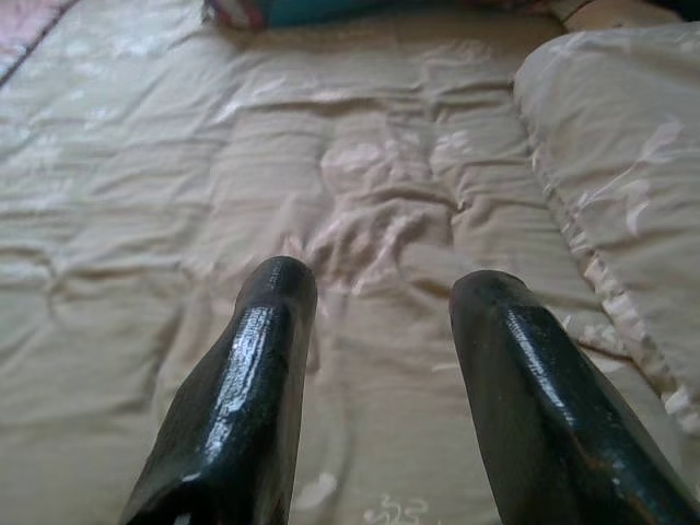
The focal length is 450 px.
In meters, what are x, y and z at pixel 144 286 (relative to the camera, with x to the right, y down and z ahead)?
(-0.199, 0.022, 0.427)

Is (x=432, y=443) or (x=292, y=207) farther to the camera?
(x=292, y=207)

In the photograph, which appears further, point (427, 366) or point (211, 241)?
point (211, 241)

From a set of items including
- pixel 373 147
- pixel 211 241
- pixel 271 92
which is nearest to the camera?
pixel 211 241

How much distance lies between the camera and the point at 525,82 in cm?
57.2

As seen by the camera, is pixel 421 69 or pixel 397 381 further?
pixel 421 69

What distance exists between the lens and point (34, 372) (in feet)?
1.209

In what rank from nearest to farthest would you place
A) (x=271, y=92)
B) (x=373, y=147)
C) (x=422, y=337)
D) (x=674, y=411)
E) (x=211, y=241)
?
1. (x=674, y=411)
2. (x=422, y=337)
3. (x=211, y=241)
4. (x=373, y=147)
5. (x=271, y=92)

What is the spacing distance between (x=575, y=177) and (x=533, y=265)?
102 millimetres

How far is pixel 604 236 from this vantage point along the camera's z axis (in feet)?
1.263

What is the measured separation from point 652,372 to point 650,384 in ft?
0.039

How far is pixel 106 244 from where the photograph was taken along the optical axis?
0.470 m

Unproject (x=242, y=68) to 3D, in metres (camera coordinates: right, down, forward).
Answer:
(-0.180, -0.328, 0.734)

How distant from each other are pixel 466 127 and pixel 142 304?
458mm

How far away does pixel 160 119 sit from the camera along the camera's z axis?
63.8 centimetres

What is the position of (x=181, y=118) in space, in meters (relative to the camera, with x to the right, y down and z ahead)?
(-0.246, -0.211, 0.639)

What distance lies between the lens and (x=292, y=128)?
61.4 cm

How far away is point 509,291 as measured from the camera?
83mm

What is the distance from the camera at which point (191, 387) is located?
62 mm

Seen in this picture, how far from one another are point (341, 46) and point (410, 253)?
20.14 inches

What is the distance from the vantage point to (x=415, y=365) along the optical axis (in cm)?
35.9

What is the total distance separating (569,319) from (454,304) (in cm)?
31.7

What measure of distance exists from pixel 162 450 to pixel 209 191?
19.85 inches
